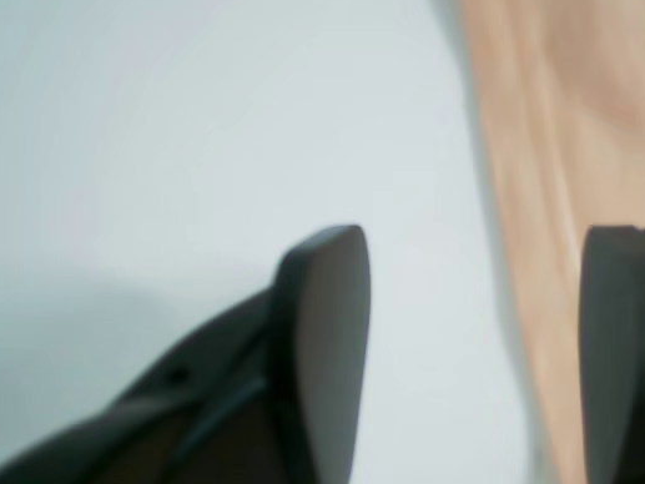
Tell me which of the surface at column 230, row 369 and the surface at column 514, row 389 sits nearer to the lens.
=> The surface at column 230, row 369
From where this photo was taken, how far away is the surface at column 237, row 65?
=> 22.8 centimeters
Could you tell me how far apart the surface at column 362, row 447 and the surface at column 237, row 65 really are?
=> 12.3 centimeters
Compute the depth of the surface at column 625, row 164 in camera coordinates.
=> 16.6 centimeters
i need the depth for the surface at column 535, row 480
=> 16.8 centimeters
